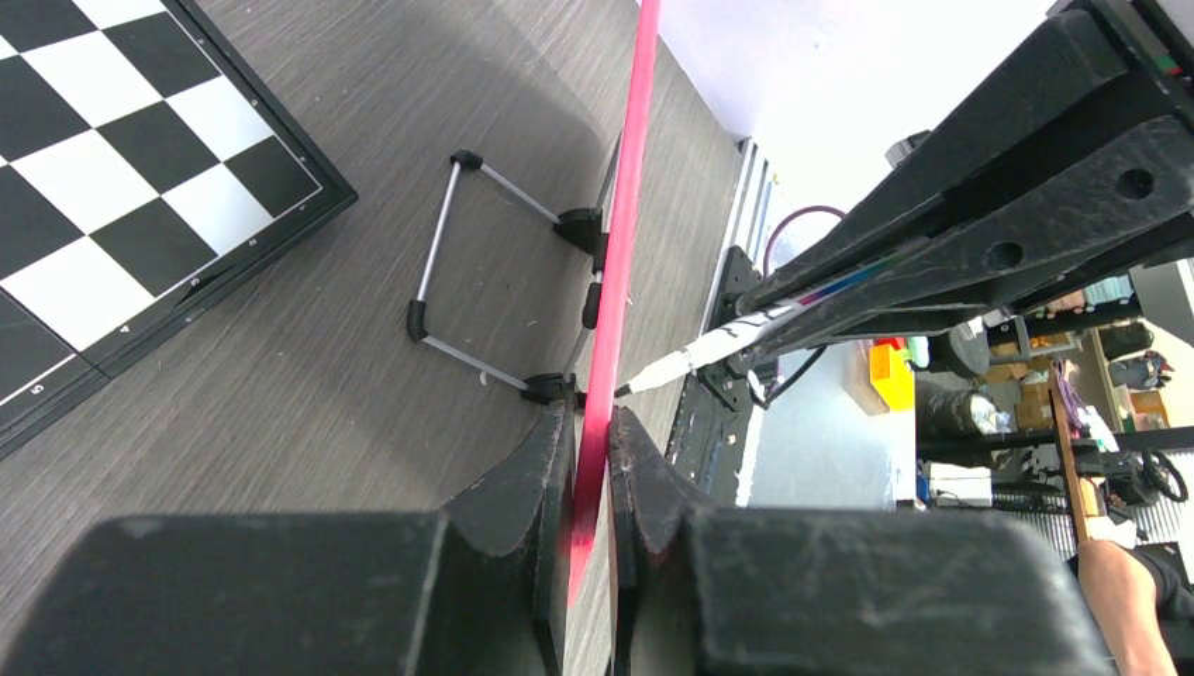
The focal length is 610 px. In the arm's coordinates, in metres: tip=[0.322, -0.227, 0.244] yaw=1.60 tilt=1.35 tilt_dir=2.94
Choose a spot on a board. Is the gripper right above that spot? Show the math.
Board: pixel (168, 179)
Going straight down, the gripper lands at: (269, 501)
Gap right in the picture: about -0.079 m
Gap up in the picture: about 0.138 m
Picture right, in the arm's axes = (cos(yaw), sin(yaw)) = (cos(1.60), sin(1.60)) = (-0.029, 1.000)
Picture up, in the arm's axes = (-sin(yaw), cos(yaw)) = (-1.000, -0.029)
Move = gap right * picture right + gap up * picture up = -0.079 * (-0.029, 1.000) + 0.138 * (-1.000, -0.029) = (-0.136, -0.083) m
Goal = tip + move = (0.322, -0.227) + (-0.136, -0.083) = (0.186, -0.310) m
Length of the move = sqrt((-0.136)^2 + (-0.083)^2) = 0.159 m
Lined up (within 0.02 m)? 0.159 >= 0.02, so no
